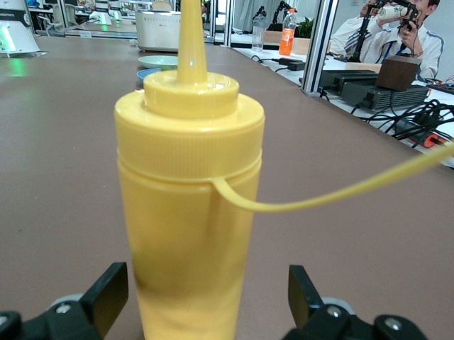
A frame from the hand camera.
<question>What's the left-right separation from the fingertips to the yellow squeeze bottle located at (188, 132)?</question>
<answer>0.003m to the left</answer>
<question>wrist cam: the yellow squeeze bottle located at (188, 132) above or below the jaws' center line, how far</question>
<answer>0.080m up</answer>
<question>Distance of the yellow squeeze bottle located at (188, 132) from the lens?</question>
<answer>0.090m</answer>
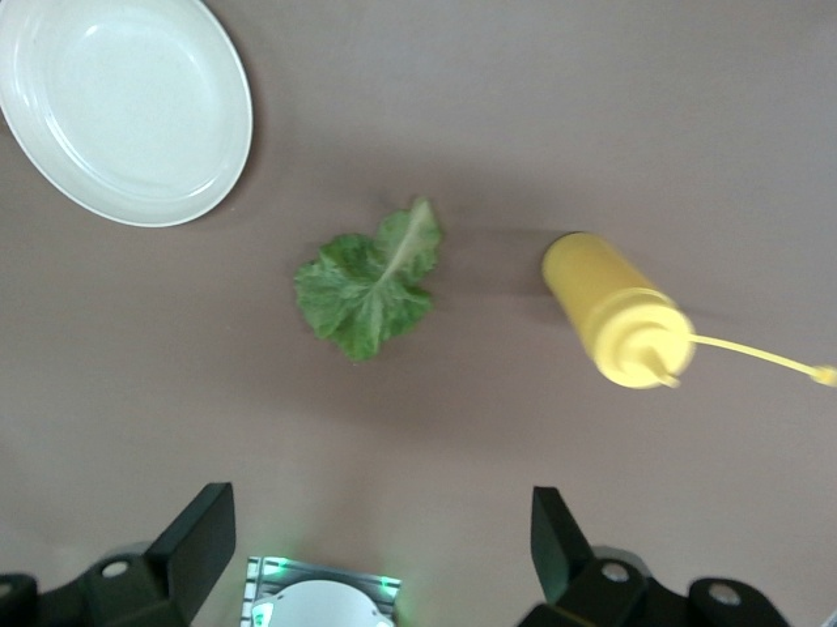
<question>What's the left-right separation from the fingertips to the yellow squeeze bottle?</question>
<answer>0.148m to the right</answer>
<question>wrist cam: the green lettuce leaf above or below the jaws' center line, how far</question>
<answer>0.041m up</answer>
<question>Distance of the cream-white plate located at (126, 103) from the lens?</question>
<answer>0.415m</answer>
